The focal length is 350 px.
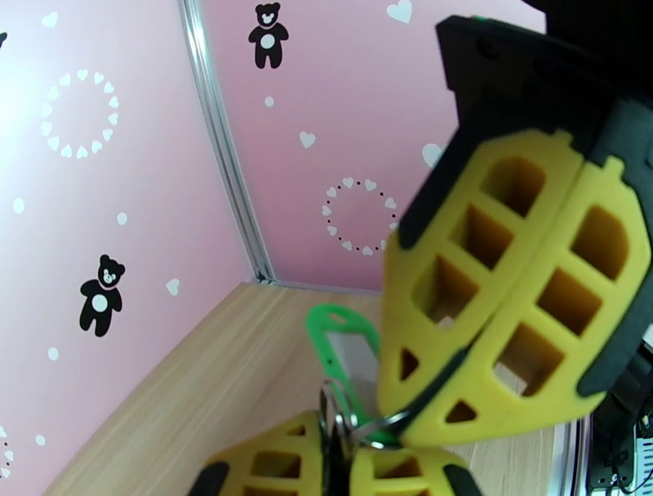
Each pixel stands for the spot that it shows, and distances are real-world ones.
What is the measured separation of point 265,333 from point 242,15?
65.6cm

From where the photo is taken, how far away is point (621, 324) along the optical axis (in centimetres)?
3.8

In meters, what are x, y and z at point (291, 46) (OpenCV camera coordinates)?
(-0.084, -0.398, 0.557)

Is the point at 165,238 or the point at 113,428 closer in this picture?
the point at 113,428

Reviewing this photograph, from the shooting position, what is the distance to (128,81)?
507 millimetres

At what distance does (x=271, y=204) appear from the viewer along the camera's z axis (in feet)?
2.541

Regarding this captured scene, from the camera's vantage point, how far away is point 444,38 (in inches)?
2.88

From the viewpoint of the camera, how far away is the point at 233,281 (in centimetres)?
81.2

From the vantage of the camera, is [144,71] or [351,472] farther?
[144,71]

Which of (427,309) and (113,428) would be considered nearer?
(427,309)

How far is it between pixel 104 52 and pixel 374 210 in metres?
0.648

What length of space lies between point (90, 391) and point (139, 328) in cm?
17.5

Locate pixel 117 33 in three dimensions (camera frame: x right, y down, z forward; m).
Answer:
(-0.439, -0.446, 0.452)

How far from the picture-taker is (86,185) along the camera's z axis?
1.539 ft

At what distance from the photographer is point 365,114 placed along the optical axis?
1.891ft

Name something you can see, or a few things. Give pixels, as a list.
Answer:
- green key [343,343]

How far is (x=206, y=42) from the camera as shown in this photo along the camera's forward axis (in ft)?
2.018

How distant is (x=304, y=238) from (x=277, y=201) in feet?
0.341
